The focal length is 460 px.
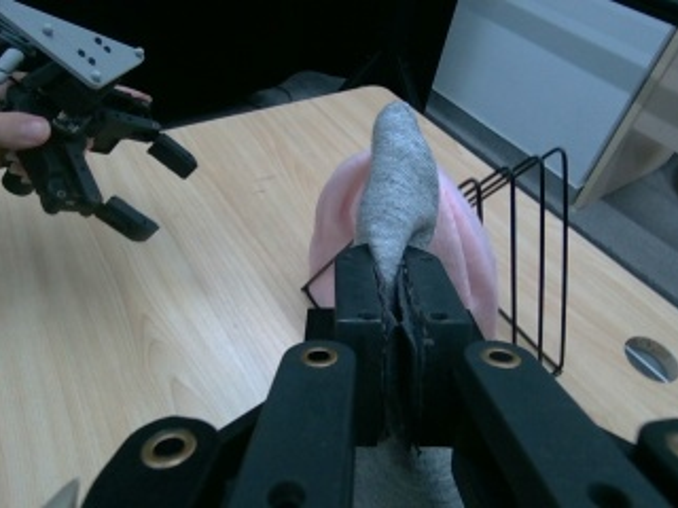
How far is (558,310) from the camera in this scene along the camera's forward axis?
45.9 cm

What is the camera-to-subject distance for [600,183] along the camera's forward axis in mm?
1500

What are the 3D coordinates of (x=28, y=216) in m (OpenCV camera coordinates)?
(-0.323, -0.039, 0.479)

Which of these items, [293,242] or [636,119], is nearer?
[293,242]

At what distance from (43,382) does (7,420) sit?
0.033 metres

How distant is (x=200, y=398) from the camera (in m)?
0.361

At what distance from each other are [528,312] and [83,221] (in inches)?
18.30

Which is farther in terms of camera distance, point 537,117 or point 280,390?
point 537,117

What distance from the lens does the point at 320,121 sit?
663mm

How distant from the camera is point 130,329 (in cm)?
39.9

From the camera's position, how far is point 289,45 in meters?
1.810

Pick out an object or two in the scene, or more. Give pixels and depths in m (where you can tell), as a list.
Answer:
- grey cloth [401, 180]: 0.125 m
- pink cloth [469, 248]

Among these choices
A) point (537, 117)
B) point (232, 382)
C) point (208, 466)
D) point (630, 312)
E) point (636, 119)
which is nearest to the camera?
point (208, 466)

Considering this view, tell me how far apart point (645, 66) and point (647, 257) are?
56.6cm

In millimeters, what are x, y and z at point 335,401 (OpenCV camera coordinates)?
(0, 19, 61)

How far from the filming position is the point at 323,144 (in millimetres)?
621

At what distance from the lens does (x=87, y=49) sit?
30.1 cm

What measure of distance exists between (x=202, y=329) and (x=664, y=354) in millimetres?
434
